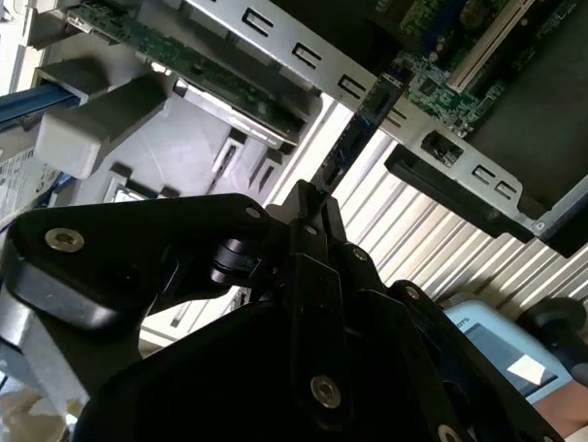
Of the point at 70,389 and the point at 408,228, the one in front from the camera's view is the point at 70,389.
Of the point at 223,226 and the point at 243,55, the camera is farther from the point at 243,55.
Measured from the camera, the farther of the point at 558,260 and the point at 317,203 is the point at 558,260.
